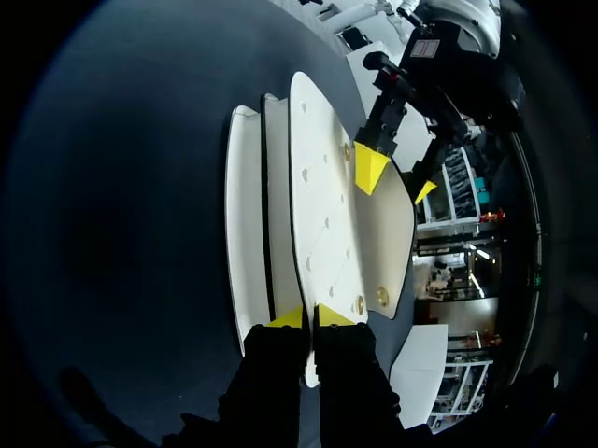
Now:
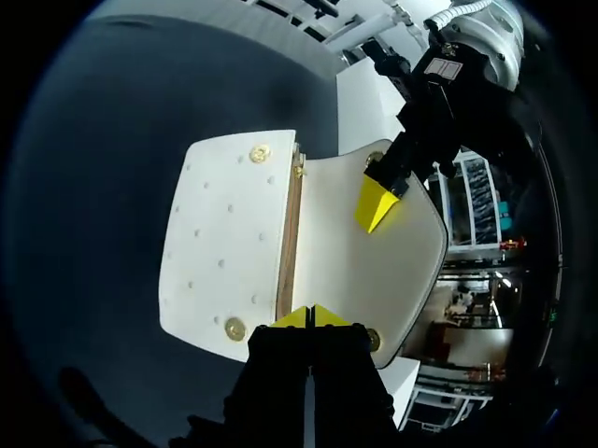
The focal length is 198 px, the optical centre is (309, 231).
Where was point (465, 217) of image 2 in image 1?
[440, 194]
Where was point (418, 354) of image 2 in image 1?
hidden
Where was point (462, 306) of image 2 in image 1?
[441, 281]
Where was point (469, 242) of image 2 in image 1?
[449, 217]
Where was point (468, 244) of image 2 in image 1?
[448, 219]
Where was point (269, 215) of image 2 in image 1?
moved
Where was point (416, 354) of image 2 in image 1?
hidden
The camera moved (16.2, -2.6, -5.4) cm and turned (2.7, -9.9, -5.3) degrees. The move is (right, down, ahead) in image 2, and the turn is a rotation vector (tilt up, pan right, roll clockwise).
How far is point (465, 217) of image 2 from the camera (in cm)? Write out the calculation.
Match in image 1: (440, 194)
Lens distortion: too large to triangulate
Estimated depth ≈ 186.7 cm
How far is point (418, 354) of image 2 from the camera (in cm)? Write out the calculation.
Match in image 1: hidden, so can't triangulate
Estimated depth ≈ 284.2 cm
